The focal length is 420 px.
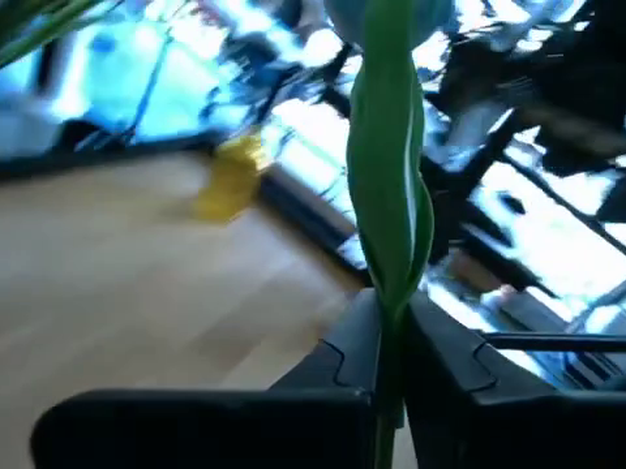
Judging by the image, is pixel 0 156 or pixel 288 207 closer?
pixel 0 156

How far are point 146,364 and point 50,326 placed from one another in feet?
0.26

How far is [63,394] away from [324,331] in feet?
0.93

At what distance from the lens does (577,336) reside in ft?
1.81

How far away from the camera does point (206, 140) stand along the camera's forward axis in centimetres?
70.8

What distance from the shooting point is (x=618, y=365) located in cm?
54.8

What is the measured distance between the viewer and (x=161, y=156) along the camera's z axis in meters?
0.63

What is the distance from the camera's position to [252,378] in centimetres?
41.3

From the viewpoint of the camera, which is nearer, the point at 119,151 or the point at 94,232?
the point at 94,232

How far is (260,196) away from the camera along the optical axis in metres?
0.69

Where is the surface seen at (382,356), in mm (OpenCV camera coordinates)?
(13, 23, 78)

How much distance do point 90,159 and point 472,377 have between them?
55.8cm

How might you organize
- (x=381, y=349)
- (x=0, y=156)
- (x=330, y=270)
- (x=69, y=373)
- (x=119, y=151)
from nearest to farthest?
(x=381, y=349)
(x=69, y=373)
(x=0, y=156)
(x=119, y=151)
(x=330, y=270)

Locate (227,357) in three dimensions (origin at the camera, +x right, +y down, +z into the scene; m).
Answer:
(-0.082, 0.120, 0.418)

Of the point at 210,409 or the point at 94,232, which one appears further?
the point at 94,232

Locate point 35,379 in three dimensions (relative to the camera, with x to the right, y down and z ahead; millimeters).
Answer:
(-199, 105, 318)

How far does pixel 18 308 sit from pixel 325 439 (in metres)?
0.39

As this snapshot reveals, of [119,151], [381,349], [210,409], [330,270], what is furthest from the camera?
[330,270]

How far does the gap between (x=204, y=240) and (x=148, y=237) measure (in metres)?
0.07

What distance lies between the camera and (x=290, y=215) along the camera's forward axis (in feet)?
2.22

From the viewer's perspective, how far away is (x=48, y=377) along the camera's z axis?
0.32 meters

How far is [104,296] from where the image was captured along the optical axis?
40.3cm

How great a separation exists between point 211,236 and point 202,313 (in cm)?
13.4
